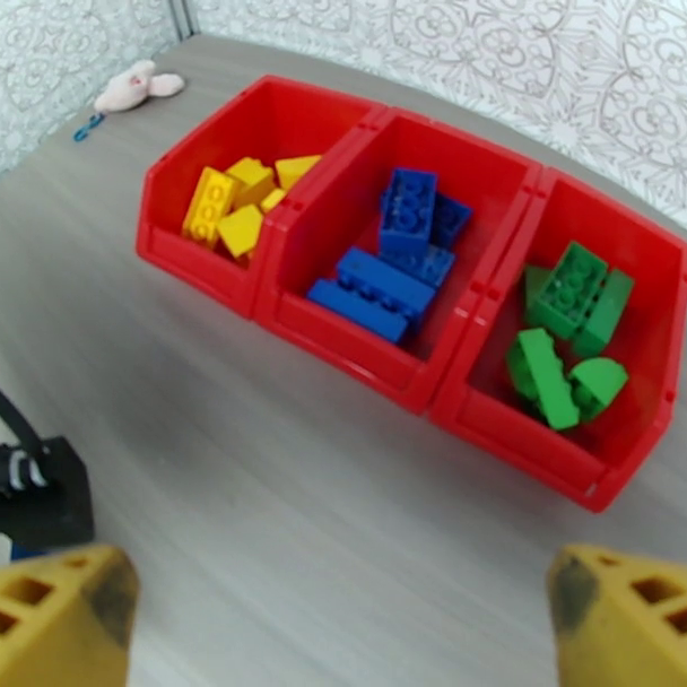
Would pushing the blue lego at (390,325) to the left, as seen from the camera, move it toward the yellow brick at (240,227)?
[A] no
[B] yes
[B]
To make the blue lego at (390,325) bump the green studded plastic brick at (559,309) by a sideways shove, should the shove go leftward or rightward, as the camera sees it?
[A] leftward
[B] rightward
[B]
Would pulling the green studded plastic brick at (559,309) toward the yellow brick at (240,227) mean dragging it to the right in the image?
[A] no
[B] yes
[A]
